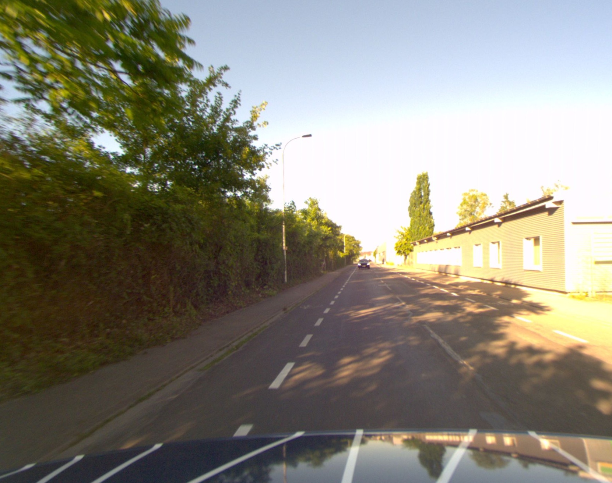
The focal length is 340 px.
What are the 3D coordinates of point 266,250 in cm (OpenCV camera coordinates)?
(-168, 45, 1650)

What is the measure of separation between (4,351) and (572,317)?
11.5 m

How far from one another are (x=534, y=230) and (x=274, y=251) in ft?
39.5

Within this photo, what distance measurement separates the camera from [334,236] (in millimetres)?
37722

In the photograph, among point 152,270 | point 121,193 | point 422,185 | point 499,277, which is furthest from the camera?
point 422,185

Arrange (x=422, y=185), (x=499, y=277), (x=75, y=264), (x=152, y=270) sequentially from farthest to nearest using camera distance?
(x=422, y=185)
(x=499, y=277)
(x=152, y=270)
(x=75, y=264)

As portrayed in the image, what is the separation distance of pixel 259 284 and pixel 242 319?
19.3ft

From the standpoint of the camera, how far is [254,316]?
10.7m

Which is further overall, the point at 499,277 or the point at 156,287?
the point at 499,277

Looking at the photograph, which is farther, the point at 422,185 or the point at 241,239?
the point at 422,185

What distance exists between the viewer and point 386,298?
1387 centimetres

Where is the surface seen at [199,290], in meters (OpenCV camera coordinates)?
(-2.74, 1.33, 9.57)

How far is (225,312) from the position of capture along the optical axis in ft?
35.5

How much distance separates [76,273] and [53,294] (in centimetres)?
42

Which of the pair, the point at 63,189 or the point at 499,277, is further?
the point at 499,277

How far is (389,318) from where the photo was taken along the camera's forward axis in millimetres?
9162

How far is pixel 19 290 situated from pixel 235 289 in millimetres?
7911

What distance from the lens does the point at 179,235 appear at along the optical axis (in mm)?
8341

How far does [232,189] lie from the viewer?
9425 mm

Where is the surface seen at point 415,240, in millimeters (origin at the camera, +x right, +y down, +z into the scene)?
(16848, -164, 48589)

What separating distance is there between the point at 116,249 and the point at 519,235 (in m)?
15.4

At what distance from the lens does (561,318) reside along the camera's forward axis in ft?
26.6

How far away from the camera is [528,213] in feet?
44.4
